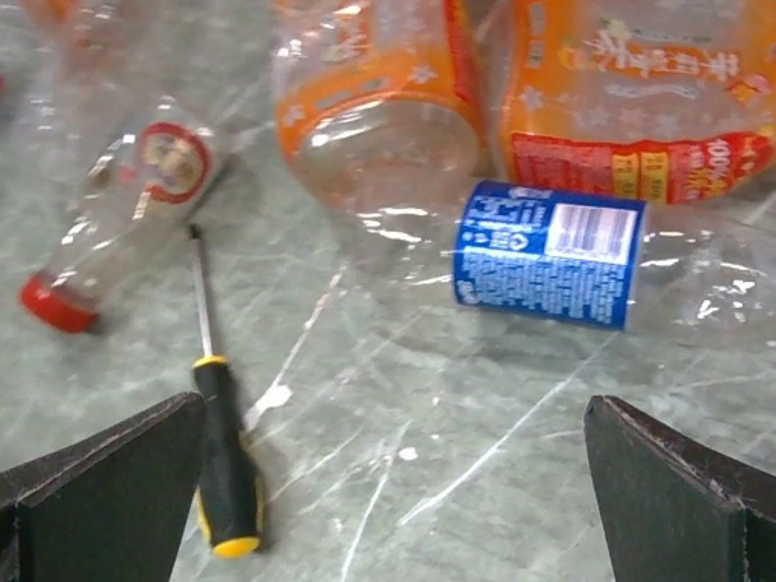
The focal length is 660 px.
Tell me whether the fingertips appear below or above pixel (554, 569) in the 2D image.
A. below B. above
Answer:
B. above
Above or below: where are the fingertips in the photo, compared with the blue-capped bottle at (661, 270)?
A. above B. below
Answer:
B. below
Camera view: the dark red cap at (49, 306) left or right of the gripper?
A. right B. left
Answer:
B. left
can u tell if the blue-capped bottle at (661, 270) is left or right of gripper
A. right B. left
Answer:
A. right
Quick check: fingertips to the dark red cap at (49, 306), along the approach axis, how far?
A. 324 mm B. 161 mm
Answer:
B. 161 mm
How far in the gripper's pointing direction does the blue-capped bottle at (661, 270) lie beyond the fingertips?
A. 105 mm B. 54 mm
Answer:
A. 105 mm
